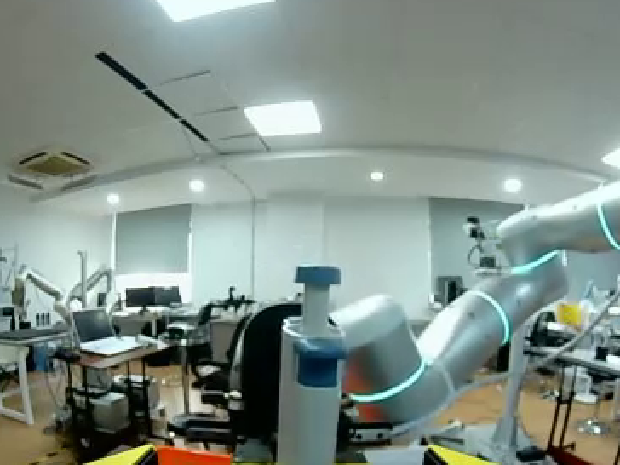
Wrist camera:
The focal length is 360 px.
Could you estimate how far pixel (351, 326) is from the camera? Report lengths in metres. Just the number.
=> 0.378
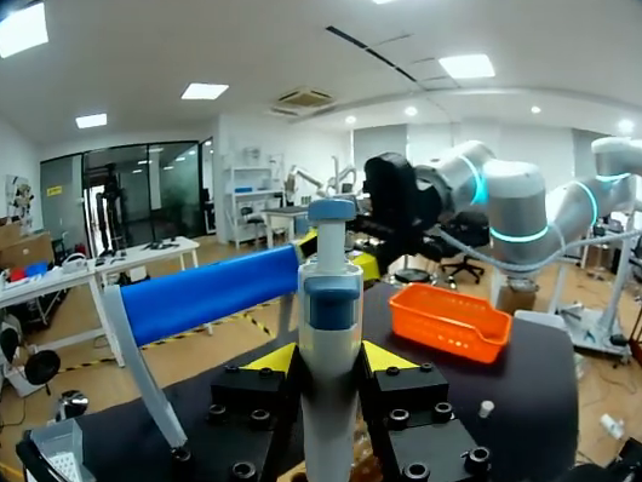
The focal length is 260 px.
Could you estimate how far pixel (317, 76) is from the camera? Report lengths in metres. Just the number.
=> 3.002
